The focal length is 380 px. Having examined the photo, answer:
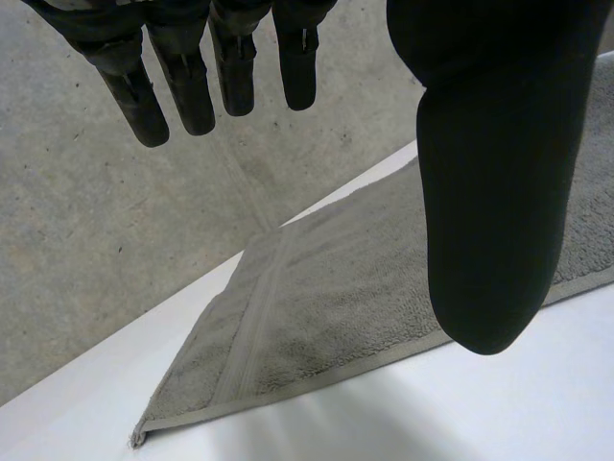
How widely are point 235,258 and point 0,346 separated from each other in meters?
0.32

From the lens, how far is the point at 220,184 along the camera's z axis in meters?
0.59

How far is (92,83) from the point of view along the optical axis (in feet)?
1.66

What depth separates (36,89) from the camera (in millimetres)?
480

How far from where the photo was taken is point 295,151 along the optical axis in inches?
25.53

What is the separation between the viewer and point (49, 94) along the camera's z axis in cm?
48.6

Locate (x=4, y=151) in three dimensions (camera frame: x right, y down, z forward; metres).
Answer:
(-0.382, -0.104, 0.470)

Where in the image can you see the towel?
(336, 299)

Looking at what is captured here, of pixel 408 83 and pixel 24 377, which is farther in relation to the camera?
pixel 408 83

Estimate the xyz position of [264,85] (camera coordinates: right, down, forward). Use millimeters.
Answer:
(-71, -242, 614)

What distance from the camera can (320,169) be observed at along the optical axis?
67.3 centimetres

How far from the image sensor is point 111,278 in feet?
1.76

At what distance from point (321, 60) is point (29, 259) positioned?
54.3 cm

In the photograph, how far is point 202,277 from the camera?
0.58 meters

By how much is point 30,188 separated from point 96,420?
31.6 centimetres

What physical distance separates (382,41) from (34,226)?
65.0cm

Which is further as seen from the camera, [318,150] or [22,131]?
[318,150]
